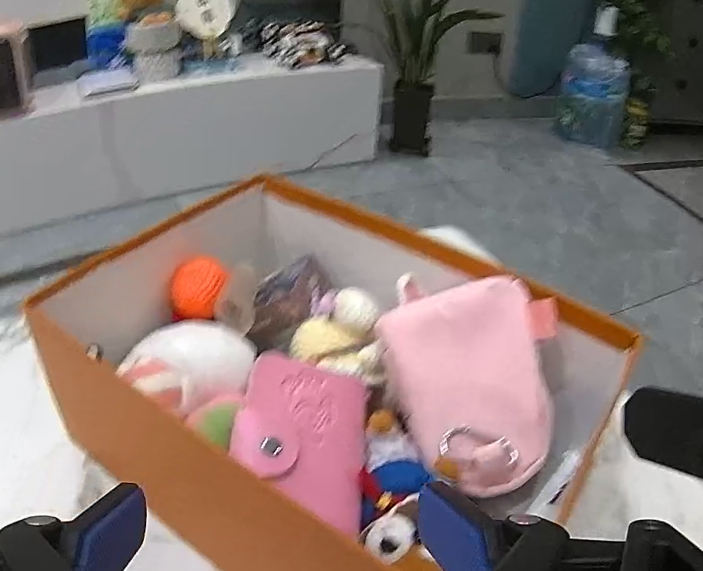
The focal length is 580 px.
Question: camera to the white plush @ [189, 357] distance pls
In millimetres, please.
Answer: ~326 millimetres

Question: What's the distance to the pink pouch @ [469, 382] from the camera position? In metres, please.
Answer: ~0.308 metres

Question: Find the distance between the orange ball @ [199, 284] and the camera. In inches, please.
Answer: ~14.6 inches

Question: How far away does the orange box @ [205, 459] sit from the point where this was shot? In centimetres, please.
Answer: ~22.3 centimetres

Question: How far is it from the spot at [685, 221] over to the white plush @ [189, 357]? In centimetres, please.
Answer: ~183.1 centimetres

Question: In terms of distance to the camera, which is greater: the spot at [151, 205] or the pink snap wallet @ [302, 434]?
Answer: The spot at [151, 205]

